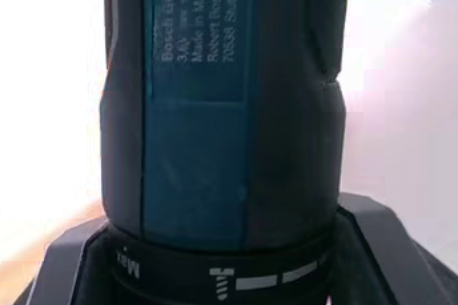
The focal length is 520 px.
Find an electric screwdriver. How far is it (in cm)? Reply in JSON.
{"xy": [223, 111], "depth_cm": 6.6}
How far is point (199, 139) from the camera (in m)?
0.067
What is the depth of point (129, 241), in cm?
7.7
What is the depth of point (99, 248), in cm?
8.3
